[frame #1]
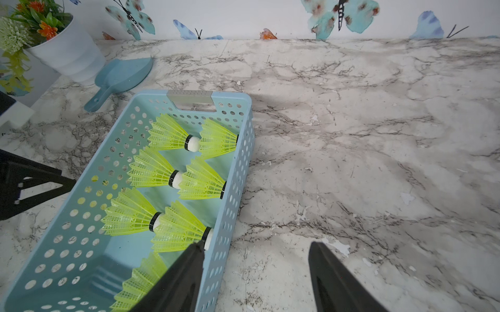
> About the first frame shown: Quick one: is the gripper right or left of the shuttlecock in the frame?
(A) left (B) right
B
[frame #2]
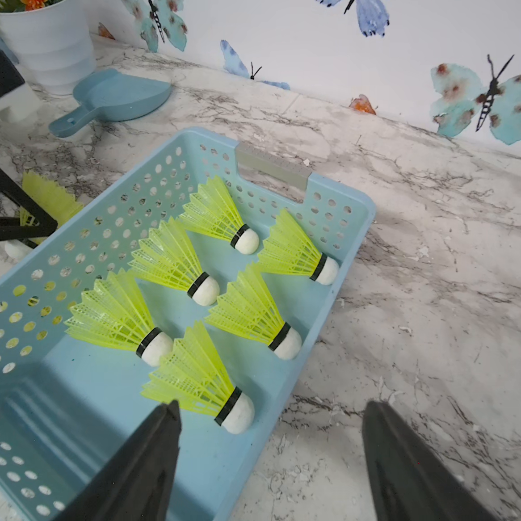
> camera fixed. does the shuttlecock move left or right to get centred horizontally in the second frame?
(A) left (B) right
B
